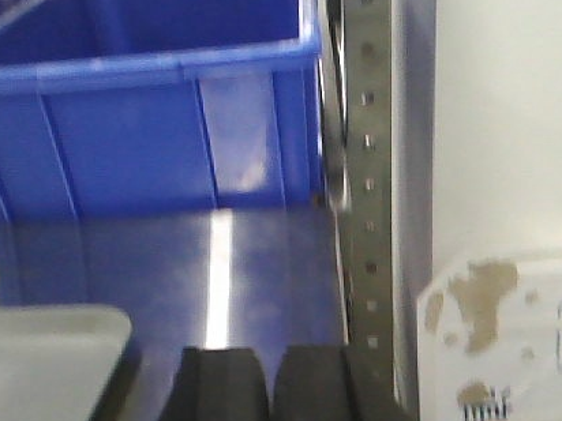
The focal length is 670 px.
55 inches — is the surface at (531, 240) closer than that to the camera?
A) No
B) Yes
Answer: B
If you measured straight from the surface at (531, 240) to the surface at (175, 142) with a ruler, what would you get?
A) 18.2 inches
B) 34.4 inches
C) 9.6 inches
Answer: A
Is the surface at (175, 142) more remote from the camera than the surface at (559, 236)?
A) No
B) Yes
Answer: A
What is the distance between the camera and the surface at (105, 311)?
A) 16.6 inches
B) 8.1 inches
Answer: A
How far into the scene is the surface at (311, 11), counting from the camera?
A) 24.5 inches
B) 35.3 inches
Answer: A
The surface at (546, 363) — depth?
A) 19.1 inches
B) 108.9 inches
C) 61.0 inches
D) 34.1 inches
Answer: D
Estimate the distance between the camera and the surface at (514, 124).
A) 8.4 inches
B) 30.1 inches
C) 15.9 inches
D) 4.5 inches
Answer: B
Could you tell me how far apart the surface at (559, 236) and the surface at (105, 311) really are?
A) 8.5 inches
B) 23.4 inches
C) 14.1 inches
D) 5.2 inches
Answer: B
